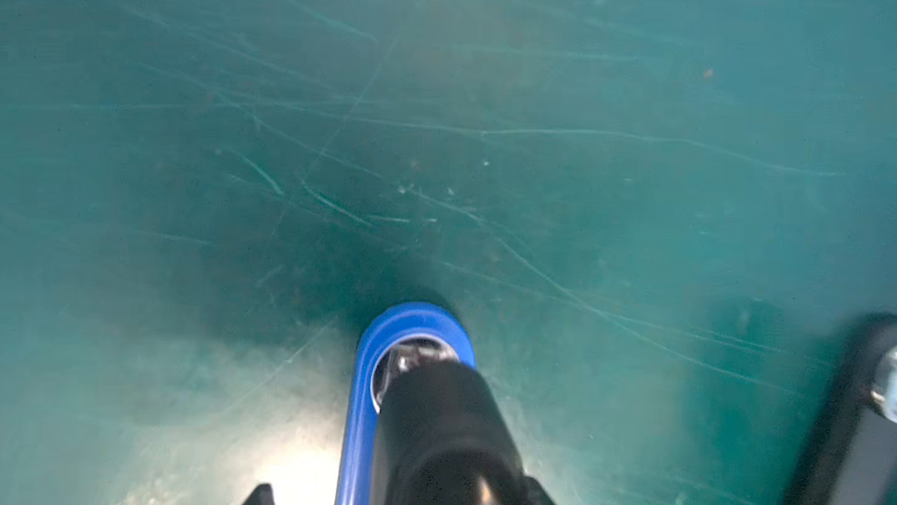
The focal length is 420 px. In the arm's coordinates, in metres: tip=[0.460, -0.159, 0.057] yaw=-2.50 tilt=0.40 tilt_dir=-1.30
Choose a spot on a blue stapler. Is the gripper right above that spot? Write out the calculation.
Blue stapler: pixel (350, 429)
Going straight down, the gripper lands at: (392, 484)
Offset right in the picture ≈ -0.008 m
Offset up in the picture ≈ -0.007 m (measured in the arm's xy plane; from this camera angle, the point appears above the landing spot)
Picture right, in the arm's axes = (cos(yaw), sin(yaw)) = (cos(-2.50), sin(-2.50)) = (-0.801, -0.598)
Picture up, in the arm's axes = (-sin(yaw), cos(yaw)) = (0.598, -0.801)
Move = offset right × picture right + offset up × picture up = -0.008 × (-0.801, -0.598) + (-0.007) × (0.598, -0.801) = (0.002, 0.010) m
Goal = tip + move = (0.460, -0.159) + (0.002, 0.010) = (0.462, -0.149) m
Distance to move = √(0.002² + 0.010²) = 0.010 m
Lined up (within 0.02 m)? 0.010 < 0.02, so yes
